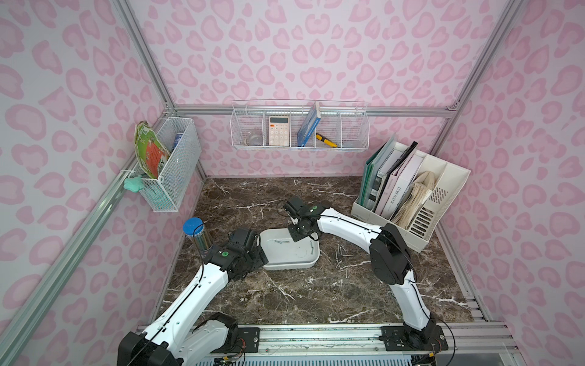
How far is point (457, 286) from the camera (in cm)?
86.1
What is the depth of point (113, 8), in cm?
68.2
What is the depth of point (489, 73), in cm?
82.6
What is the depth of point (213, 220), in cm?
106.1
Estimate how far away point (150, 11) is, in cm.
72.3
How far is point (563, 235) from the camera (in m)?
0.612
